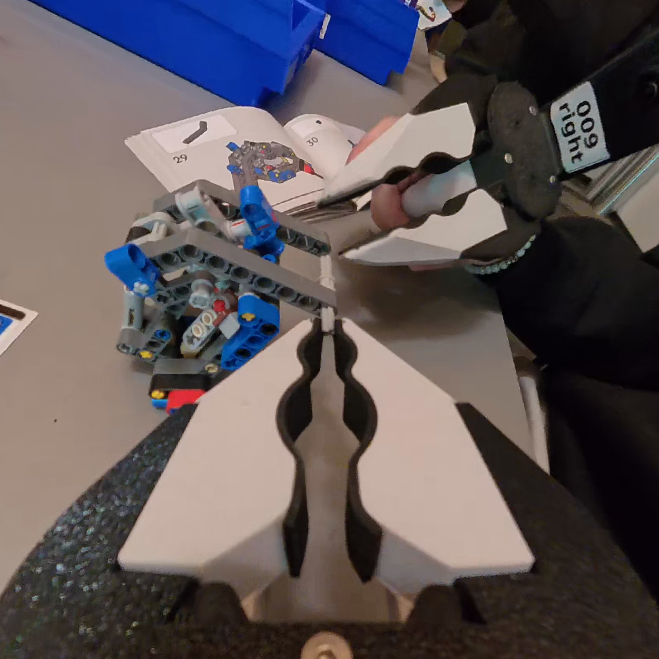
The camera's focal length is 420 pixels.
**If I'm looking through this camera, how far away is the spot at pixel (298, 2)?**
491 millimetres

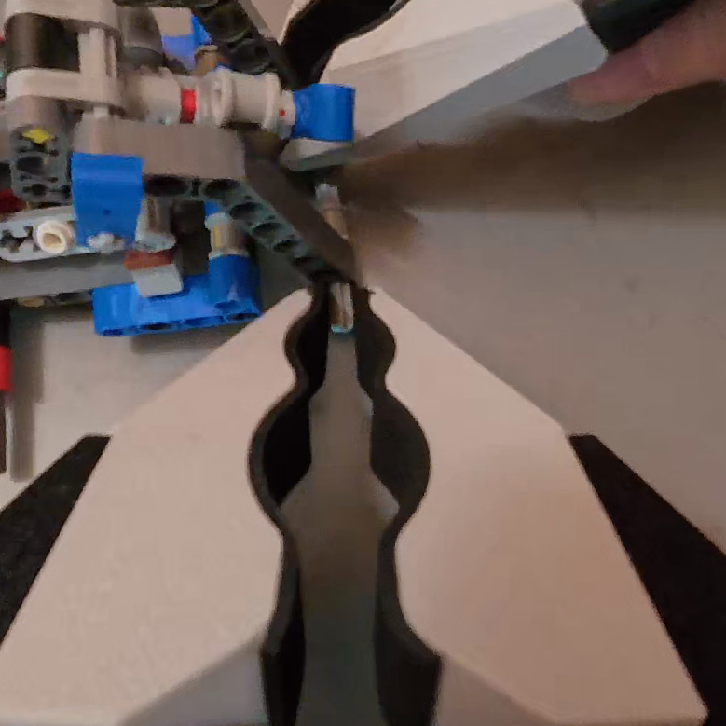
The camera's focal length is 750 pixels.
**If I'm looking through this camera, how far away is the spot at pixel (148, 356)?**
150 millimetres

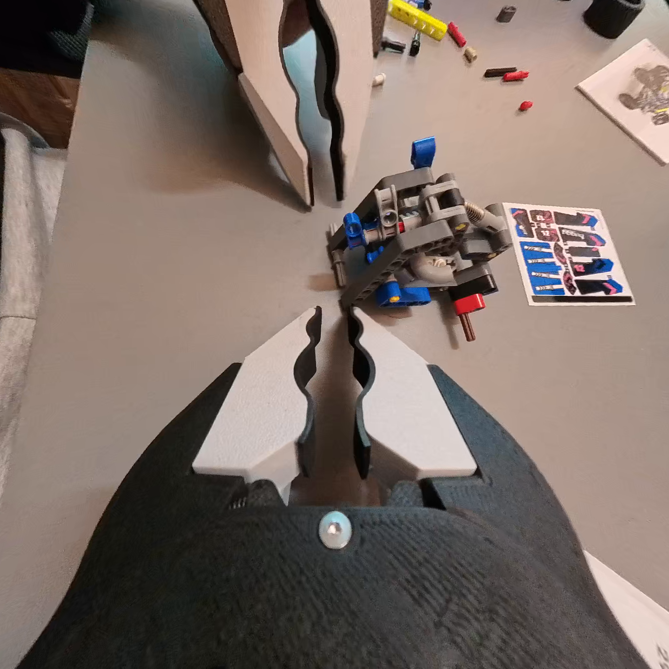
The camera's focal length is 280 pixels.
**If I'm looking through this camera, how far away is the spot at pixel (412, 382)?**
86 millimetres

